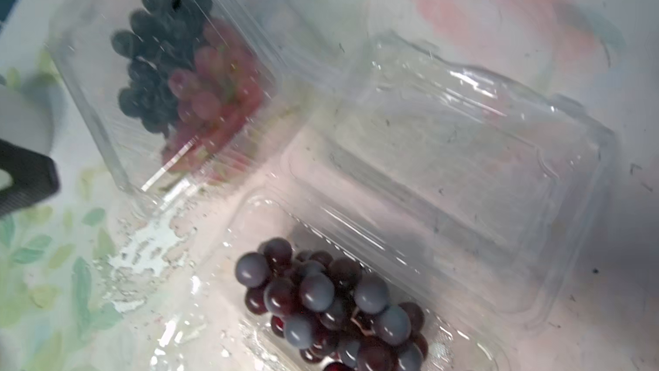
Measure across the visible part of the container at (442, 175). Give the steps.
Real span ≈ 21.2 cm
Edges: (244, 200), (512, 339)
Span in the image = √((512 − 244)² + (339 − 200)²) = 302 px
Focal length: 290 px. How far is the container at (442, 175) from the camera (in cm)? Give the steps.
Distance from the camera = focal length × real span / span in the image = 290 × 21.2 / 302 = 20.4 cm
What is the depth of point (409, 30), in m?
0.224
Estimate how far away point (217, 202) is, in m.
0.244
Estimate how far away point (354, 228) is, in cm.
21.6
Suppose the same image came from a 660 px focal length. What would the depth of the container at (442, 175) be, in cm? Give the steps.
Distance from the camera = focal length × real span / span in the image = 660 × 21.2 / 302 = 46.3 cm
